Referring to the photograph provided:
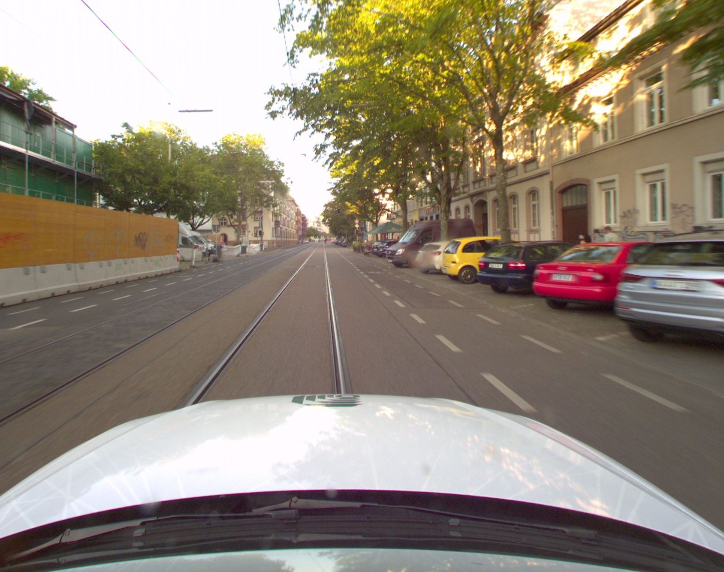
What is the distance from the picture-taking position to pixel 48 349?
19.4 feet

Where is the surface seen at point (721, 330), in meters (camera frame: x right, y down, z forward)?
(4.09, 0.46, 5.36)

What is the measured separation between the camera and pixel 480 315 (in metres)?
8.89

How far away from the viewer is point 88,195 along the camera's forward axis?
27234 millimetres

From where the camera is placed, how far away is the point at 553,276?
28.7 feet

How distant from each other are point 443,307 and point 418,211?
38.2 m

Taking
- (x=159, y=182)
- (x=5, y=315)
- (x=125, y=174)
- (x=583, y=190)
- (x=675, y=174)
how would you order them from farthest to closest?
(x=159, y=182), (x=125, y=174), (x=583, y=190), (x=675, y=174), (x=5, y=315)

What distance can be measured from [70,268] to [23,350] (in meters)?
8.88

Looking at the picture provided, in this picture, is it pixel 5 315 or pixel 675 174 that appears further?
pixel 675 174

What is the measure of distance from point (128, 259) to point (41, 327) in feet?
35.5

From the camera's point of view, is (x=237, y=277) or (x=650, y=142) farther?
(x=237, y=277)

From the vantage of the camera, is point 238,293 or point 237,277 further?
point 237,277

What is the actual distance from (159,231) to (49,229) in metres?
8.75

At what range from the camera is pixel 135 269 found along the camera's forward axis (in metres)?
18.0

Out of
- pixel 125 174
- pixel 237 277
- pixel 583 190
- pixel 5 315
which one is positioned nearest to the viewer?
pixel 5 315

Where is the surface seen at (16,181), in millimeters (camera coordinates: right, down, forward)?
(-18016, -5293, 19409)

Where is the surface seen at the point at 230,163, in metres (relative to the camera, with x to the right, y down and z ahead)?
(-23.53, -21.30, 69.28)

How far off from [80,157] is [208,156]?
42148 mm

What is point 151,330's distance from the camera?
7.22 meters

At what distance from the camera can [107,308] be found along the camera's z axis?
9.82 m

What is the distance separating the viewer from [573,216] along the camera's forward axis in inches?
744

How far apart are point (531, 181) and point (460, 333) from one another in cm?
1718

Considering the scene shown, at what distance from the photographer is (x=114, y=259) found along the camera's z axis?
16.1m
